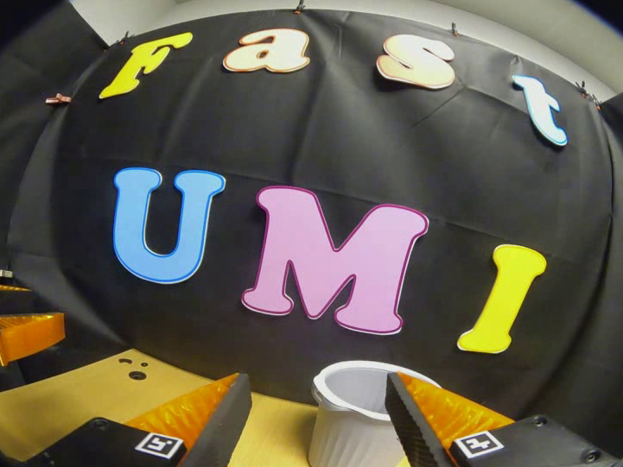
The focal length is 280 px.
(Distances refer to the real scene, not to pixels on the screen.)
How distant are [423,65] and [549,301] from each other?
0.745m

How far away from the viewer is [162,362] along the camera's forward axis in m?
0.633

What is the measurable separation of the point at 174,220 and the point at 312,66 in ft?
1.725

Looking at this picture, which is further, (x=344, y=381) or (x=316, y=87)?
(x=316, y=87)

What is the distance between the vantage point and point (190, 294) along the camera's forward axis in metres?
0.592

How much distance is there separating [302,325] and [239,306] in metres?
0.149

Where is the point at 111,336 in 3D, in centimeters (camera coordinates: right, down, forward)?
(-61.0, 33.0, 61.4)

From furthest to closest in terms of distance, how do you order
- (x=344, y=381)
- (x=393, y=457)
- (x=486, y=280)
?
1. (x=486, y=280)
2. (x=344, y=381)
3. (x=393, y=457)

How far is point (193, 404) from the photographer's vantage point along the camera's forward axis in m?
0.092

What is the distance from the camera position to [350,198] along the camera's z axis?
1.817 feet

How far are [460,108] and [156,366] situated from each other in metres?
1.099

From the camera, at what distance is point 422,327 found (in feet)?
1.768

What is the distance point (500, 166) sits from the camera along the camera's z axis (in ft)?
1.682

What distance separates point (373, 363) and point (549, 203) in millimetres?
612

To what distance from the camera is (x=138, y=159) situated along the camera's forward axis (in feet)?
1.919

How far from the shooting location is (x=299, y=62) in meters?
0.556

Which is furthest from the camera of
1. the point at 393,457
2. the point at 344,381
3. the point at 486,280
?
the point at 486,280

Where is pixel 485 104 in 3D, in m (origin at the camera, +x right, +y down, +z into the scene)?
(0.420, -0.378, 0.512)

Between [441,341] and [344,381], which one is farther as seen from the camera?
[441,341]

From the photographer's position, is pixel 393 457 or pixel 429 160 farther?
pixel 429 160

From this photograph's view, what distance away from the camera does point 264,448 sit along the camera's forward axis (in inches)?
15.00

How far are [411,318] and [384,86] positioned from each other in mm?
598

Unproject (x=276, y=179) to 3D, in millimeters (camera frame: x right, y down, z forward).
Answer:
(-74, -128, 567)
